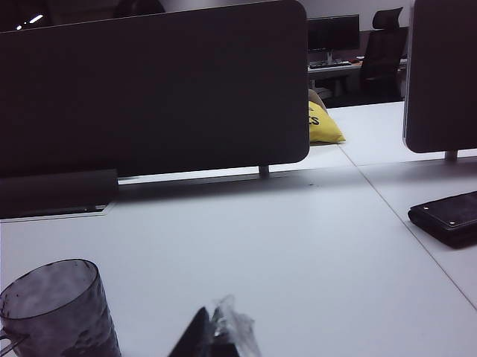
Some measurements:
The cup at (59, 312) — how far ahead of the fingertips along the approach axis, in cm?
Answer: 10.0 centimetres.
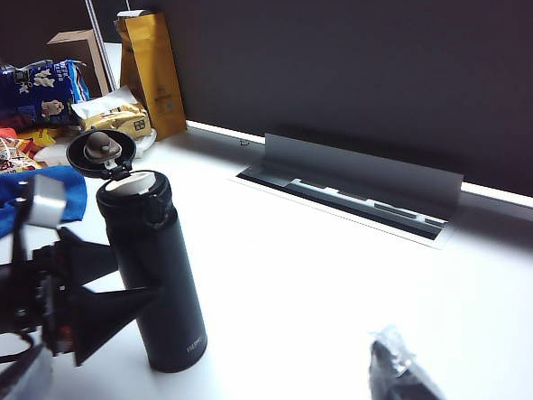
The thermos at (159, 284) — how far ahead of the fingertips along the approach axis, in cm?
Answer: 19.6 centimetres.
